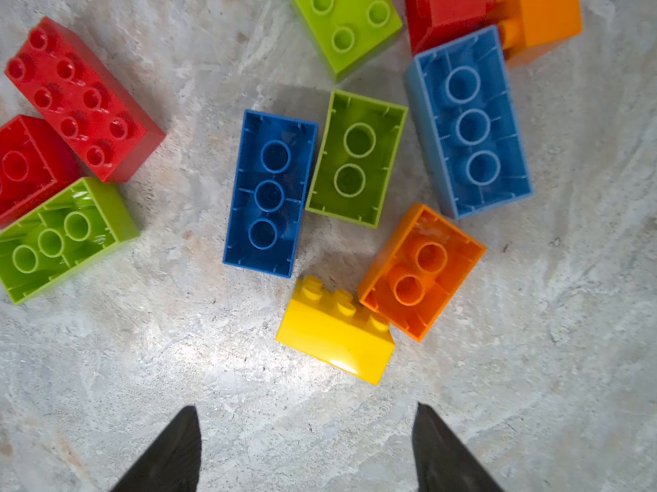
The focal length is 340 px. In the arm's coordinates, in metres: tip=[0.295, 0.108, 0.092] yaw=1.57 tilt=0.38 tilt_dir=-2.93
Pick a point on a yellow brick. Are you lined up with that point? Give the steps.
Yellow brick: pixel (331, 328)
Where the gripper would land: (313, 342)
Offset right in the picture ≈ 0.008 m
Offset up in the picture ≈ 0.006 m
Picture right, in the arm's axes = (cos(yaw), sin(yaw)) = (cos(1.57), sin(1.57)) = (0.001, 1.000)
Picture up, in the arm's axes = (-sin(yaw), cos(yaw)) = (-1.000, 0.001)
Move = offset right × picture right + offset up × picture up = 0.008 × (0.001, 1.000) + 0.006 × (-1.000, 0.001) = (-0.006, 0.008) m
Target = tip + move = (0.295, 0.108) + (-0.006, 0.008) = (0.289, 0.116) m
Distance to move = √((-0.006)² + 0.008²) = 0.010 m
Lined up (within 0.02 m)? 0.010 < 0.02, so yes
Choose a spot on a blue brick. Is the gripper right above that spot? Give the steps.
Blue brick: pixel (458, 82)
Where the gripper would land: (313, 342)
Offset right in the picture ≈ 0.059 m
Offset up in the picture ≈ 0.102 m
Picture right, in the arm's axes = (cos(yaw), sin(yaw)) = (cos(1.57), sin(1.57)) = (0.001, 1.000)
Picture up, in the arm's axes = (-sin(yaw), cos(yaw)) = (-1.000, 0.001)
Move = offset right × picture right + offset up × picture up = 0.059 × (0.001, 1.000) + 0.102 × (-1.000, 0.001) = (-0.102, 0.059) m
Target = tip + move = (0.295, 0.108) + (-0.102, 0.059) = (0.193, 0.167) m
Distance to move = √((-0.102)² + 0.059²) = 0.118 m
Lined up (within 0.02 m)? 0.118 ≥ 0.02, so no
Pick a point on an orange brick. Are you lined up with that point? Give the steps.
Orange brick: pixel (428, 257)
Where the gripper would land: (313, 342)
Offset right in the picture ≈ 0.051 m
Offset up in the picture ≈ 0.033 m
Picture right, in the arm's axes = (cos(yaw), sin(yaw)) = (cos(1.57), sin(1.57)) = (0.001, 1.000)
Picture up, in the arm's axes = (-sin(yaw), cos(yaw)) = (-1.000, 0.001)
Move = offset right × picture right + offset up × picture up = 0.051 × (0.001, 1.000) + 0.033 × (-1.000, 0.001) = (-0.033, 0.051) m
Target = tip + move = (0.295, 0.108) + (-0.033, 0.051) = (0.262, 0.159) m
Distance to move = √((-0.033)² + 0.051²) = 0.061 m
Lined up (within 0.02 m)? 0.061 ≥ 0.02, so no
